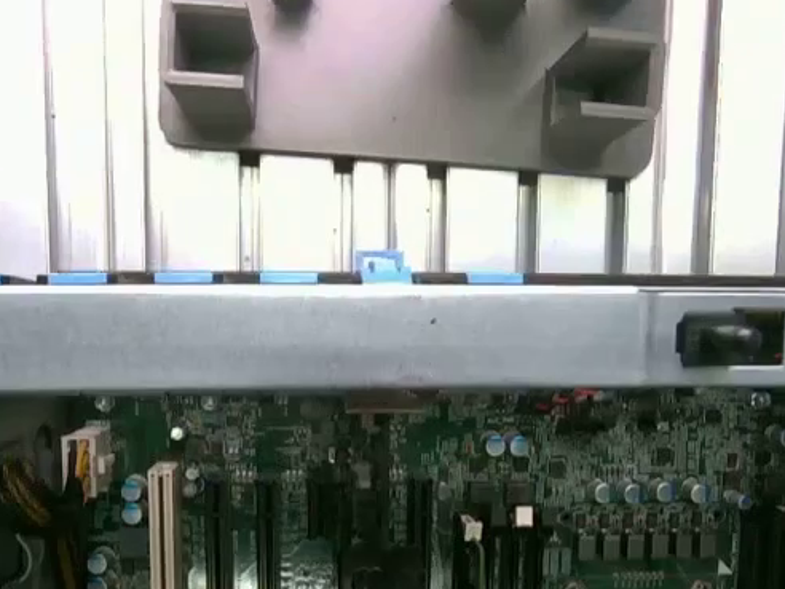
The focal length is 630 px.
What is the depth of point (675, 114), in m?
0.27
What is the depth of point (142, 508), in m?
0.25
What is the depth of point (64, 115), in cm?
25.8
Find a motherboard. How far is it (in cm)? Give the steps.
Location: (591, 506)
Edge pixels: (88, 533), (739, 533)
Apparent span = 739 - 88 = 651 px
True span ~ 27.2 cm
Distance from the camera = focal length * true span / apparent span = 630 * 27.2 / 651 = 26.3 cm
